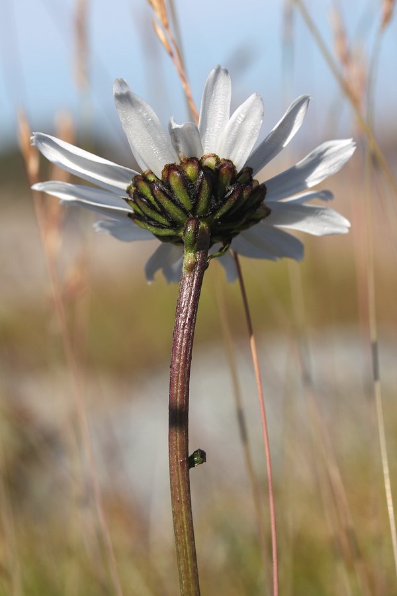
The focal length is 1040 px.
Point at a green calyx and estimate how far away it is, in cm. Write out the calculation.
Location: (197, 198)
Endpoints: (126, 200), (263, 198)
Span in pixels = sqrt((263 - 126)**2 + (200 - 198)**2) = 137 px
Real span ~ 1.8 cm
Depth = focal length * real span / span in pixels = 1040 * 1.8 / 137 = 13.7 cm
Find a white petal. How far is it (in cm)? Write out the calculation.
Location: (83, 163)
Endpoints: (32, 139), (130, 183)
Span in pixels = sqrt((130 - 32)**2 + (183 - 139)**2) = 107 px
Real span ~ 1.4 cm
Depth = focal length * real span / span in pixels = 1040 * 1.4 / 107 = 13.6 cm
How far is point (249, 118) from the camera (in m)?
0.131
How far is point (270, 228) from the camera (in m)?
0.147
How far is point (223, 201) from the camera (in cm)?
13.3
